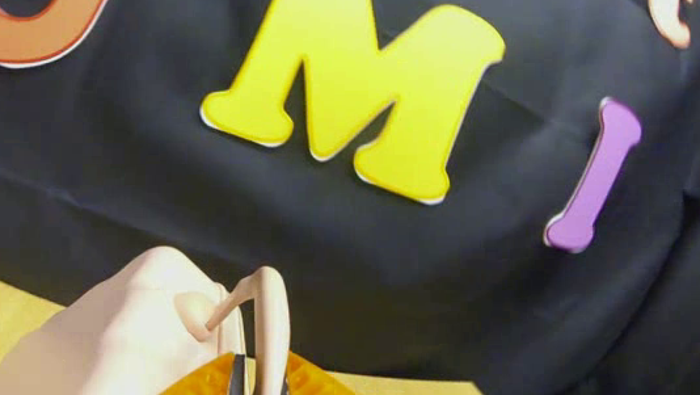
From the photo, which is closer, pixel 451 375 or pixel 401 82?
pixel 401 82

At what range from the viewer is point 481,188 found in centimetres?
60.1

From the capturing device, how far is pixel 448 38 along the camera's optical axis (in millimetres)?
520

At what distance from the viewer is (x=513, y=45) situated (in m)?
0.56

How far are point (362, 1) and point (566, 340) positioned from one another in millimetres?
863

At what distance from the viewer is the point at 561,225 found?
67.6 centimetres

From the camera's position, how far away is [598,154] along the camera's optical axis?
0.66 metres

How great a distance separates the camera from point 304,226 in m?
0.51

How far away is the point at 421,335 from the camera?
65.1 cm

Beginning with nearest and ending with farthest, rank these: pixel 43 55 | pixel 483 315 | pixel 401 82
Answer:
pixel 43 55 → pixel 401 82 → pixel 483 315

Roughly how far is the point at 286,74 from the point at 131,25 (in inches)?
7.65

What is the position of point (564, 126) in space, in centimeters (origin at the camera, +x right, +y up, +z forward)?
(37.2, 12.8, 63.6)

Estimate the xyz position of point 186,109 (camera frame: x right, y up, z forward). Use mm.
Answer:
(-182, 113, 432)

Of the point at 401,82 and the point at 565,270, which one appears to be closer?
the point at 401,82

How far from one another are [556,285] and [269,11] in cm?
73.6

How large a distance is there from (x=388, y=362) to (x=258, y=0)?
2.096ft

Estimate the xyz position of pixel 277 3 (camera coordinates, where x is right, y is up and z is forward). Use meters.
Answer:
(-0.077, 0.258, 0.432)

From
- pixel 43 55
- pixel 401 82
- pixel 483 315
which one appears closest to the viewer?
pixel 43 55

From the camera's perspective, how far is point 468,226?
610 mm

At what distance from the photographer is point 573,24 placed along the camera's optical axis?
597 mm

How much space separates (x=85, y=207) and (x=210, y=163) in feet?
0.55

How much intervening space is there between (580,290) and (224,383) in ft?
2.83

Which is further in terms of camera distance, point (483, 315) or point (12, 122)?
point (483, 315)
